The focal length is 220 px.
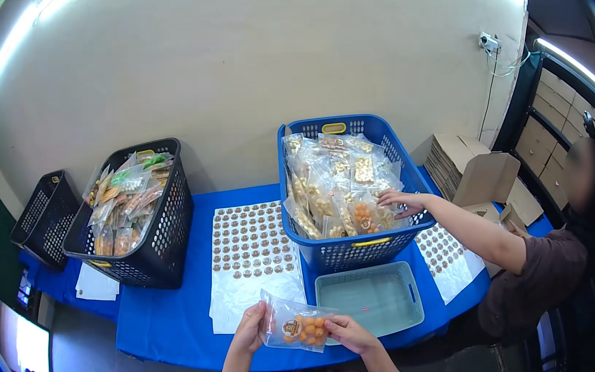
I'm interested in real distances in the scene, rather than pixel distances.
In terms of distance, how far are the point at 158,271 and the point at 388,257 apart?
29.52 inches

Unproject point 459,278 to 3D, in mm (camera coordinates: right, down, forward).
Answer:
(653, 378, 669)

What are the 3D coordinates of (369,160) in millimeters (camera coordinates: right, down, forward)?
(258, -89, 766)

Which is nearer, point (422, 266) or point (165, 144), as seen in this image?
point (422, 266)

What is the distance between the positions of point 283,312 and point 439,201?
0.436 m

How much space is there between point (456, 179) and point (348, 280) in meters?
0.726

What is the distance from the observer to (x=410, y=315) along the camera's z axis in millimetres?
571

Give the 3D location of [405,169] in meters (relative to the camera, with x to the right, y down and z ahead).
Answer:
(0.375, -0.055, 0.707)

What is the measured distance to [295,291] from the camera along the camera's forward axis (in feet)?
2.272

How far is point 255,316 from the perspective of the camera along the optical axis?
34.5cm

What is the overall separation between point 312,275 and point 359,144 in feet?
1.713

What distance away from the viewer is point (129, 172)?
65.8 cm

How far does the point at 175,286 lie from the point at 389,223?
0.779m

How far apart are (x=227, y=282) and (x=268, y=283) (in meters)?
0.151

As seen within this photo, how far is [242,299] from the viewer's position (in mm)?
676

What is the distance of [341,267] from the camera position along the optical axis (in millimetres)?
682

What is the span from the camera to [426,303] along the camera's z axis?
1.813 feet

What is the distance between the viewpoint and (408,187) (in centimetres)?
70.2

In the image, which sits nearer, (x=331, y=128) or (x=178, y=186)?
(x=178, y=186)

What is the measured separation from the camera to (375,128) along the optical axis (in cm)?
86.5

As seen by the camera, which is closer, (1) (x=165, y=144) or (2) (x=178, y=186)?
(2) (x=178, y=186)
